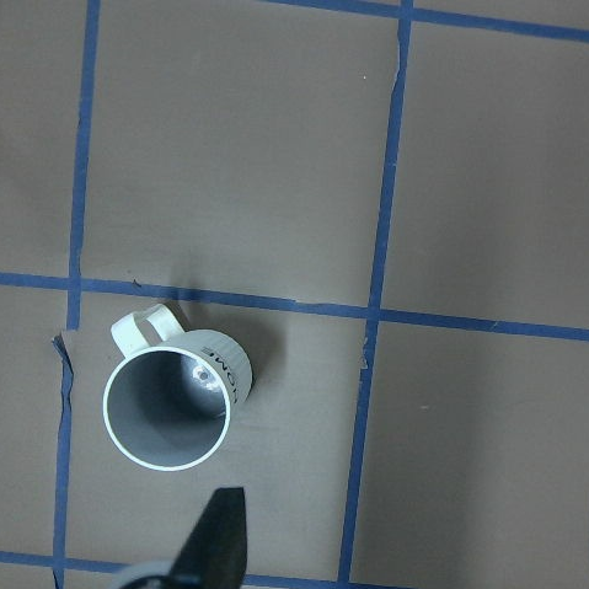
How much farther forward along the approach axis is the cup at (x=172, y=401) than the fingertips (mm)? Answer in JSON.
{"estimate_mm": 265}

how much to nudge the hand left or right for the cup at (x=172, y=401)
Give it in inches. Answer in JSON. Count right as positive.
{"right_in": -6.4}

